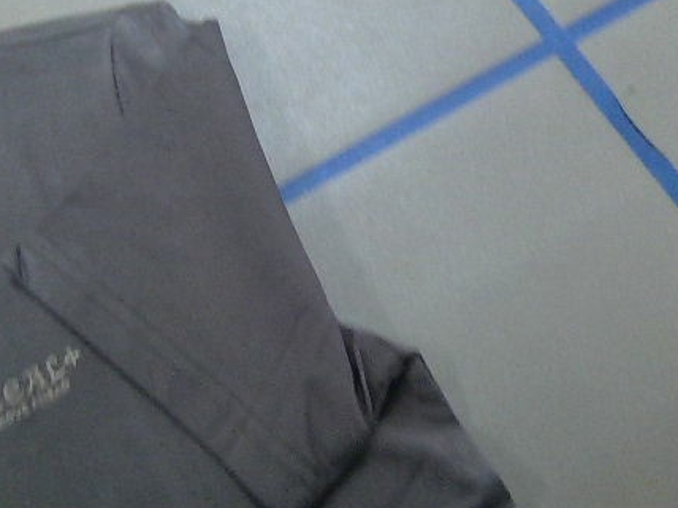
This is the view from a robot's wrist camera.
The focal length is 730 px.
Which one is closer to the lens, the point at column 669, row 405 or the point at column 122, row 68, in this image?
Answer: the point at column 669, row 405
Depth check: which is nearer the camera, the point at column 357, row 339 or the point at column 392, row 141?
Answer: the point at column 357, row 339
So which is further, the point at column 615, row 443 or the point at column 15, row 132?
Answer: the point at column 15, row 132
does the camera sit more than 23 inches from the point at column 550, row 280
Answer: no
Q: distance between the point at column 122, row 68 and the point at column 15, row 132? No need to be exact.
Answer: 2 inches
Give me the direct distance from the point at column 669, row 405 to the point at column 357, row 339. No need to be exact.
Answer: 5 inches
